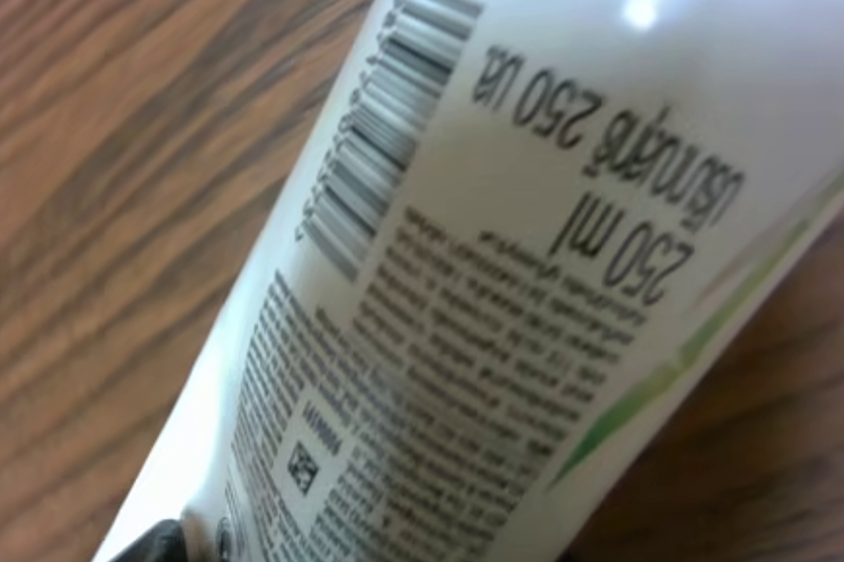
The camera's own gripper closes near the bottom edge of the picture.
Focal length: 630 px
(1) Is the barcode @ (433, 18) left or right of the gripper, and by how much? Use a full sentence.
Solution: The left-right offset of the barcode with respect to the end effector is 0.9 centimetres right.
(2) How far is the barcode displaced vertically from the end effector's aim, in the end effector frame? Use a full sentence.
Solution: Viewed through the wrist-mounted camera, the barcode is displaced vertically from the gripper's boresight by 7.3 centimetres up.
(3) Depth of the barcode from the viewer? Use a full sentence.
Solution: In this image, the depth of the barcode is roughly 6.1 centimetres.
